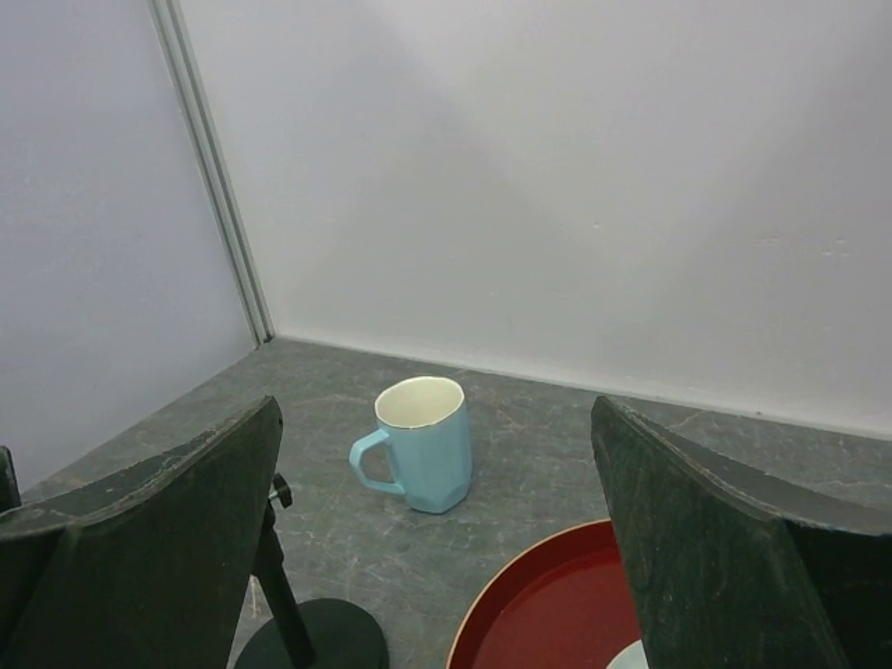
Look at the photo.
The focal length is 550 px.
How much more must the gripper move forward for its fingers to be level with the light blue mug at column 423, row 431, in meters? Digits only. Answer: 0.155
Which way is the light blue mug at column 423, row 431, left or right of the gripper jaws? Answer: left
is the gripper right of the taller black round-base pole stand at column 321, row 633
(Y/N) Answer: Y.
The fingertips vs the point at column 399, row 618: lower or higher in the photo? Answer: Higher.
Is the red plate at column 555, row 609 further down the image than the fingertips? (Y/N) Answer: Y.
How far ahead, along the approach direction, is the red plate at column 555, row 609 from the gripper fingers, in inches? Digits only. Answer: 1.0
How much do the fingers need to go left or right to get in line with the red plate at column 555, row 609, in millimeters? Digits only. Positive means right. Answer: +86
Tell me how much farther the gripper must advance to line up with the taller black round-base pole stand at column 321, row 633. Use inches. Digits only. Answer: 0.4
